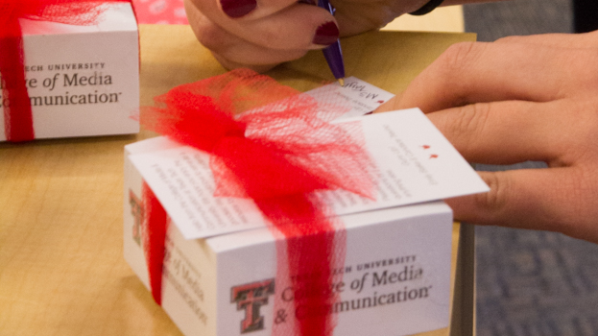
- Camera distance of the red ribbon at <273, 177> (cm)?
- Around 56.9 centimetres.
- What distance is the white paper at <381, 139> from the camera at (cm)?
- Around 59.3 centimetres.
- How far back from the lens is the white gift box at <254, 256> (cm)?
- Around 53.7 centimetres.
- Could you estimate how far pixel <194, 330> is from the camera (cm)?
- Around 55.8 centimetres.
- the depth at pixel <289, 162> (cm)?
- Around 57.8 centimetres.
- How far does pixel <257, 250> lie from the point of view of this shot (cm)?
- Around 53.6 centimetres.
